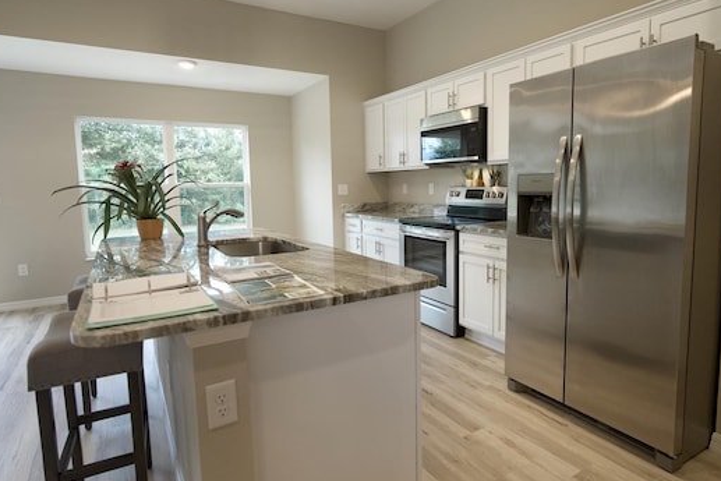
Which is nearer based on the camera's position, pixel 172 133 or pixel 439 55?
pixel 439 55

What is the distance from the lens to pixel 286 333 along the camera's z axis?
127 centimetres

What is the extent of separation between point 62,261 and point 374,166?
11.1 feet

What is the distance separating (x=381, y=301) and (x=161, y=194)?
1642mm

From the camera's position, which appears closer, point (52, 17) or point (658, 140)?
point (658, 140)

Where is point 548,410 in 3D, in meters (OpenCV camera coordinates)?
(1.00, 0.90, 2.24)

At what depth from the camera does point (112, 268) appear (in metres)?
1.80

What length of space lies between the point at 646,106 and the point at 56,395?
347 cm

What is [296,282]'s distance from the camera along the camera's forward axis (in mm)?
1397

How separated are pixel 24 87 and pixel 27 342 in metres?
2.46

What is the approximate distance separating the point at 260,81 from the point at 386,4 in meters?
1.59

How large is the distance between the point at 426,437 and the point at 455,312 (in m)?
1.29

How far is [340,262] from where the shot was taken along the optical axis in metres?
1.74

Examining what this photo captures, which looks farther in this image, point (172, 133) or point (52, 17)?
point (172, 133)

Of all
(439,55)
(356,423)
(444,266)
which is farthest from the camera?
(439,55)

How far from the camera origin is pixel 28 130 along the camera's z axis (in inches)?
169

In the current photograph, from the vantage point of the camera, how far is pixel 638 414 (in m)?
1.82

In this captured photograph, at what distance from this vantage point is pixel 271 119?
211 inches

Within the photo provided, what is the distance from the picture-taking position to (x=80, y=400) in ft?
8.74

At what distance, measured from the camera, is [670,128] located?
160cm

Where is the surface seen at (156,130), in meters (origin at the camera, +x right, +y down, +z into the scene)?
(-2.28, -1.25, 4.88)

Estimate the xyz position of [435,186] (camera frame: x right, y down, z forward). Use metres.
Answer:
(0.75, -0.54, 4.12)

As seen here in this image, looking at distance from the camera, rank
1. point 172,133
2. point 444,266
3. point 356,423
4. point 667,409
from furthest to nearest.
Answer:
point 172,133
point 444,266
point 667,409
point 356,423
